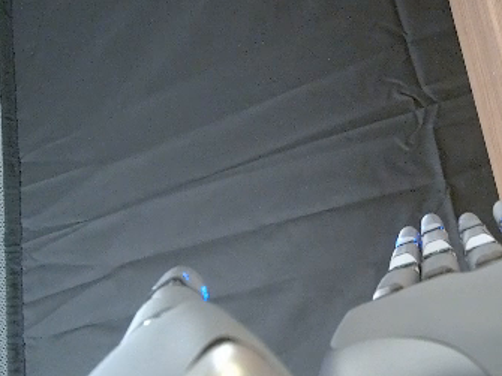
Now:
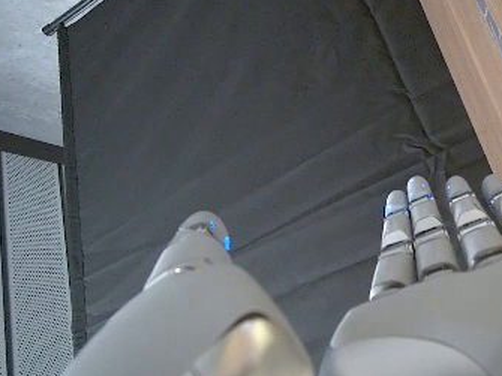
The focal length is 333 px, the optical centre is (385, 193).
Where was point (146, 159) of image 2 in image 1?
[99, 64]
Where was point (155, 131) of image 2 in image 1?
[111, 32]
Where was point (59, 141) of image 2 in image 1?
out of view
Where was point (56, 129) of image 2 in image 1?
out of view
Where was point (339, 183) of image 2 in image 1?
[319, 122]
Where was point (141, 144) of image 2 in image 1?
[94, 46]
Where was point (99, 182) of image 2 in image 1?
[42, 82]
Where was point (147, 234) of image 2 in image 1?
[97, 149]
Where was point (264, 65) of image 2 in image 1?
out of view
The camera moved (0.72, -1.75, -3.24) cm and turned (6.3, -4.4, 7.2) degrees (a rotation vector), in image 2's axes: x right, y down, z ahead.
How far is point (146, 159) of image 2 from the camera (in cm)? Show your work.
Match in image 1: (99, 64)
Lens distortion: small, but non-square pixels can throw off triangulation
Estimated depth ≈ 71.8 cm
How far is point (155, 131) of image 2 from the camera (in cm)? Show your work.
Match in image 1: (111, 32)
Lens distortion: small, but non-square pixels can throw off triangulation
Estimated depth ≈ 72.7 cm
